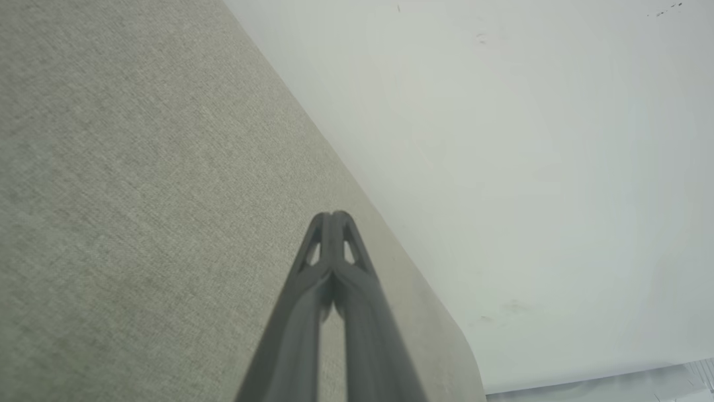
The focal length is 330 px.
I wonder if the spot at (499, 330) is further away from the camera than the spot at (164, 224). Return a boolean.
True

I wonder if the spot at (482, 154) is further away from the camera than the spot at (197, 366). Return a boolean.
True

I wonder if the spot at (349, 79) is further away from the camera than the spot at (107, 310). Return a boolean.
True

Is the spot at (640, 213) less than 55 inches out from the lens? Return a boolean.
True

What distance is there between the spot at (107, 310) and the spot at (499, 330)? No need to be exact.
42 inches.

